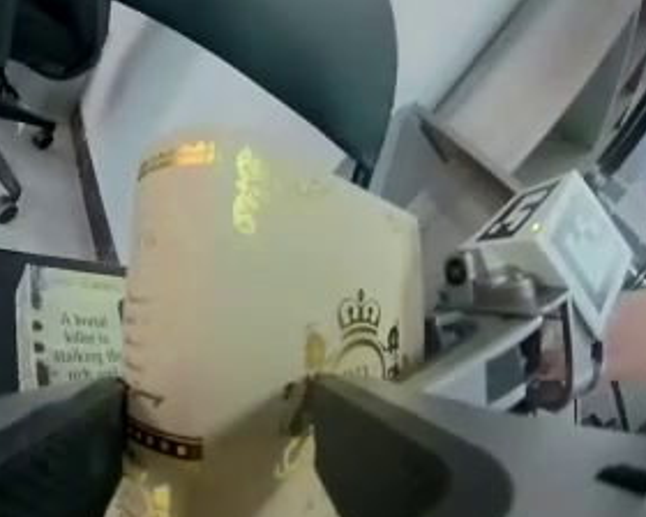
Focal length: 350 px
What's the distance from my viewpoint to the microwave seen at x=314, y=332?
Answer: no microwave in this image
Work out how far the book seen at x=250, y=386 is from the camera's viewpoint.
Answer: approx. 3.8 inches
